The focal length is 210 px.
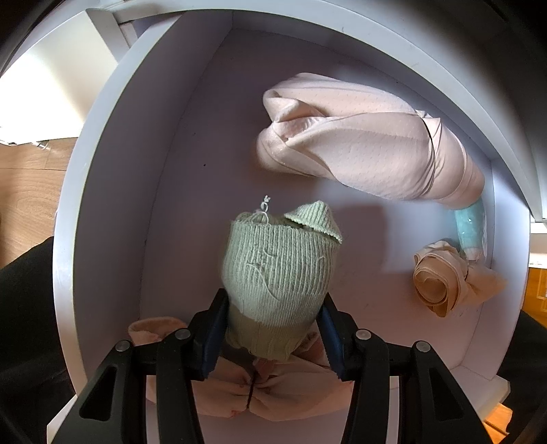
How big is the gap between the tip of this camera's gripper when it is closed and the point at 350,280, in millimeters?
112

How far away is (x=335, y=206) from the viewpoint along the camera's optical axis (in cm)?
20.6

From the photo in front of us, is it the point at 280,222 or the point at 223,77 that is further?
the point at 223,77

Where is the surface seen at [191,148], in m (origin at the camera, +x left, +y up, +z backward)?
(0.083, 0.091, -0.194)

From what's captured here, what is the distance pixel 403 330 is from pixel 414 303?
0.038 meters

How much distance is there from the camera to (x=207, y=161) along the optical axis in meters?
0.195

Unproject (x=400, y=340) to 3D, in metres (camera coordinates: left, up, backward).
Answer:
(-0.172, -0.140, -0.218)

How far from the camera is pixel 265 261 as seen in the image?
0.300 feet

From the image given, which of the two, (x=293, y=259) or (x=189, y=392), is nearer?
(x=189, y=392)

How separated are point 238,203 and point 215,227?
32 millimetres

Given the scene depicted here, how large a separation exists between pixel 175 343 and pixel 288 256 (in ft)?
0.199

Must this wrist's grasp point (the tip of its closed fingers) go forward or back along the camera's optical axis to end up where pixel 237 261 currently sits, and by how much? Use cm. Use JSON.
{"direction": "back", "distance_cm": 3.6}

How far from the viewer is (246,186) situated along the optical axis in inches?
7.77

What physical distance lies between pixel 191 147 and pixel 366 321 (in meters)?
0.269

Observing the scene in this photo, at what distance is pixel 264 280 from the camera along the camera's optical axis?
9.1 cm

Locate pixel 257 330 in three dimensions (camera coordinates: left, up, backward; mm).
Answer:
(7, -47, -98)

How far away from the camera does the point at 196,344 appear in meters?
0.071

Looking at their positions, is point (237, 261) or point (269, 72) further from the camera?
point (269, 72)

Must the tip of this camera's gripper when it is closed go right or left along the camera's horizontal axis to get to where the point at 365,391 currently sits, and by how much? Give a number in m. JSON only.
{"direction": "right", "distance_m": 0.028}

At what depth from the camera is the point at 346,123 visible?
140mm

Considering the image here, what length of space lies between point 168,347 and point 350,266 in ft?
0.611

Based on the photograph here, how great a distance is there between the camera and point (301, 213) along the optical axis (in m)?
0.101

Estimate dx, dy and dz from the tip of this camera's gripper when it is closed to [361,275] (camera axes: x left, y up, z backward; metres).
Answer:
(-0.096, -0.008, -0.078)

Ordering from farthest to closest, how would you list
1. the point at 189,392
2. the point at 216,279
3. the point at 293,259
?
1. the point at 216,279
2. the point at 293,259
3. the point at 189,392

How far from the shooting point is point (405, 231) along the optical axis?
0.713 feet

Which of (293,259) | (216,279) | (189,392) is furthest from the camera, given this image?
(216,279)

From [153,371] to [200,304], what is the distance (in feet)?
0.441
